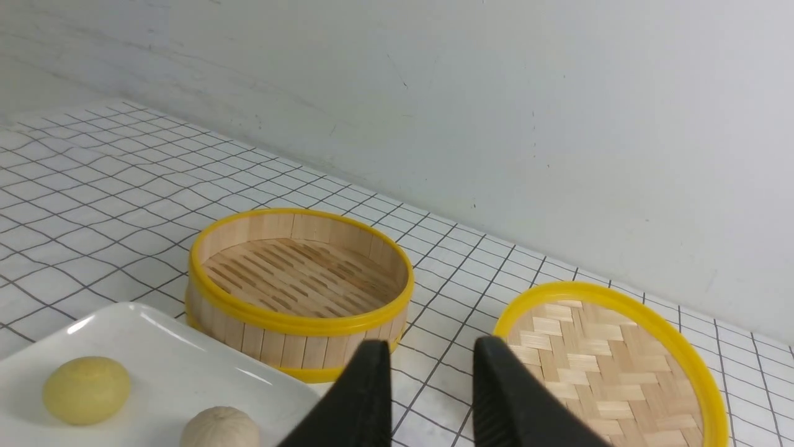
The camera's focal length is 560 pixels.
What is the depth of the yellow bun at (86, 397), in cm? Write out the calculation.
True size ≈ 4.8 cm
Endpoints: (86, 357), (86, 424)
Size in pixels = 424 - 357 = 67 px
Depth = focal length · true size / size in pixels = 560 · 4.8 / 67 = 40.1 cm
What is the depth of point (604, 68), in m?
0.730
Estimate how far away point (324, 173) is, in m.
0.971
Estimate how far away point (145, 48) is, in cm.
104.6
